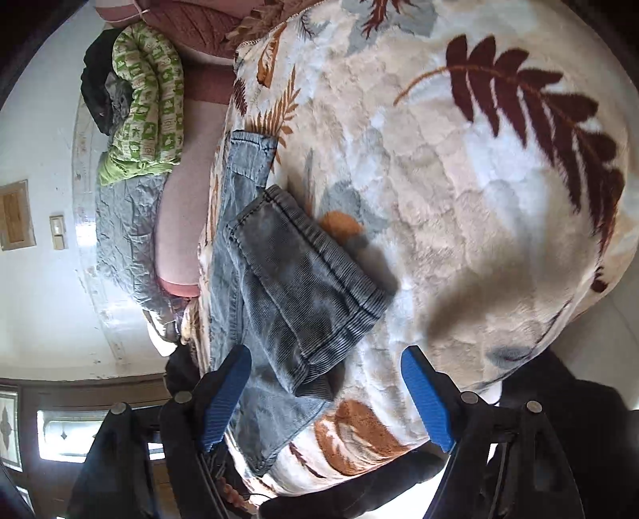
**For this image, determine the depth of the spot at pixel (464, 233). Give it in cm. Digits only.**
9.8

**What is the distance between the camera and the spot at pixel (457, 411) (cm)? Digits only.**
6.6

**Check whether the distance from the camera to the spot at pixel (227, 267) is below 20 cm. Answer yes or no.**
No.

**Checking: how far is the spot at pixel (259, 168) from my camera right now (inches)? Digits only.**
10.9

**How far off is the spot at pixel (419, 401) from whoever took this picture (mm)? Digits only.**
89

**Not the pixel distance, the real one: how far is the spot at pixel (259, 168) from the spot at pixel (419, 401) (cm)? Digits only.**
29.4

